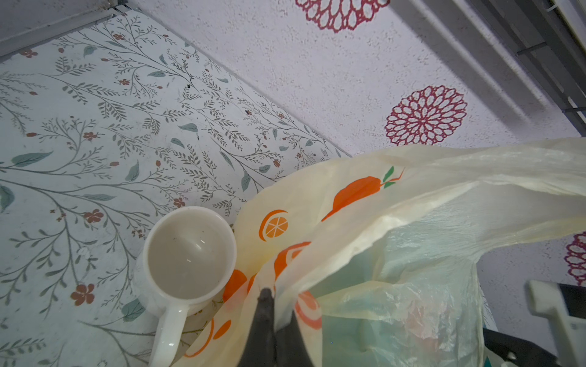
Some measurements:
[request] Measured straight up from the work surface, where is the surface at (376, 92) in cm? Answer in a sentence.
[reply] It's 14.4 centimetres up.
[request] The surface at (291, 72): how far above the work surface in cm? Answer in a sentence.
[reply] Its height is 6.6 centimetres.
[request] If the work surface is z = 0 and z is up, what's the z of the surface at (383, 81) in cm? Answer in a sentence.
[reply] It's 16.9 centimetres up.
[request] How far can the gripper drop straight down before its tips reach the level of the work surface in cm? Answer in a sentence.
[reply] The drop is 19.2 centimetres.
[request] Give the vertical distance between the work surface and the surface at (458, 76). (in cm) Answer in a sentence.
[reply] Its height is 26.0 centimetres.
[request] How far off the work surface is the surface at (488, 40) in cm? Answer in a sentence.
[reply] Its height is 32.1 centimetres.
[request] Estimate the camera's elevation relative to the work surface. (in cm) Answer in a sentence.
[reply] It's 28.6 centimetres up.
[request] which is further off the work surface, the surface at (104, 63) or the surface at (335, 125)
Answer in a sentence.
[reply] It's the surface at (335, 125).
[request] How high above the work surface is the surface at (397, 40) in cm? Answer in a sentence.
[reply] It's 23.5 centimetres up.
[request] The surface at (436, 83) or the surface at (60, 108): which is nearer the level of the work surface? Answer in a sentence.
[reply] The surface at (60, 108) is lower.
